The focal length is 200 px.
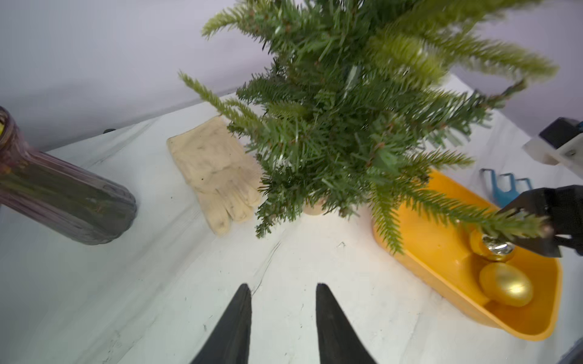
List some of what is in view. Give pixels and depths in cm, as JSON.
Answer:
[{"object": "beige glove", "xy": [217, 170], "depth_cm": 42.5}]

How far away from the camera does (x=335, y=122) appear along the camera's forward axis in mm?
199

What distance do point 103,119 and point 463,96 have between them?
0.656m

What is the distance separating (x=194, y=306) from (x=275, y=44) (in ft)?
1.172

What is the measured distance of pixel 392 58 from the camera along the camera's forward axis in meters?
0.103

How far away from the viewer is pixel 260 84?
9.64 inches

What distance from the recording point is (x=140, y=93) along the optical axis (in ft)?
1.560

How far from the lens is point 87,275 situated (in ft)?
1.115

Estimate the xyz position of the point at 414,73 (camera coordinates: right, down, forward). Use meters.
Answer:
(0.056, -0.043, 0.089)

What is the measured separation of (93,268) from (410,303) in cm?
52.9

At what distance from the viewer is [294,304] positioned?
327 millimetres

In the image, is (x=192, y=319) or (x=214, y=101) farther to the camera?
(x=192, y=319)

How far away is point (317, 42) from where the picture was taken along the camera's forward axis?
0.135 m

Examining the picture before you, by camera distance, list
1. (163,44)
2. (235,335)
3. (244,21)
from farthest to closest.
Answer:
(163,44) > (244,21) > (235,335)

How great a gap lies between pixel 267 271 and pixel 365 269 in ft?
0.551

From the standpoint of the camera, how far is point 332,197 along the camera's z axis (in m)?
0.146

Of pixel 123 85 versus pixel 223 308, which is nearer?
pixel 223 308

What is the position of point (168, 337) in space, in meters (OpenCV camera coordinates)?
(-0.176, 0.220, 0.304)
